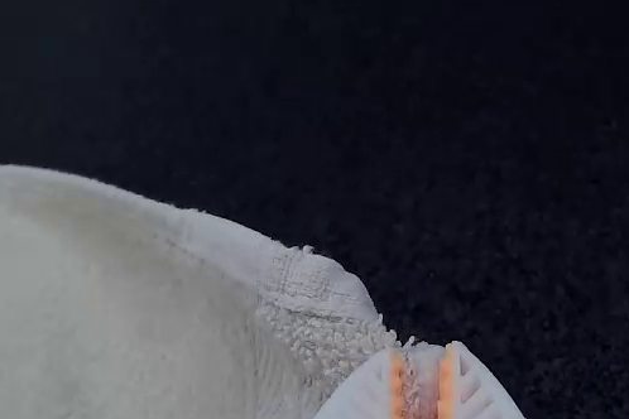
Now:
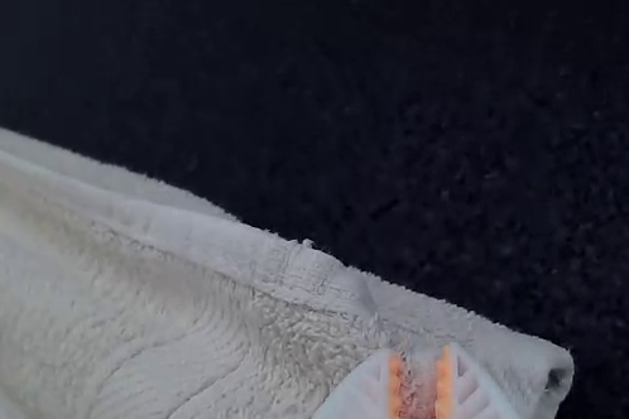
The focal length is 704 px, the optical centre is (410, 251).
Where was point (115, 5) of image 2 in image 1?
out of view
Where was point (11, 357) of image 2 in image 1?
out of view
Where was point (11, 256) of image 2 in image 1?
out of view
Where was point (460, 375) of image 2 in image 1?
moved
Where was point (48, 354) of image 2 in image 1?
out of view
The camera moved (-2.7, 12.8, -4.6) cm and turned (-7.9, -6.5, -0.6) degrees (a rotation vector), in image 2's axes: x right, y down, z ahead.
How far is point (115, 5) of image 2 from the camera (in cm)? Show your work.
Same point in image 1: out of view, so can't triangulate
Depth by eye: about 29.5 cm
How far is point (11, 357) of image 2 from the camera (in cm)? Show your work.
Same point in image 1: out of view, so can't triangulate
Depth by eye: about 14.2 cm
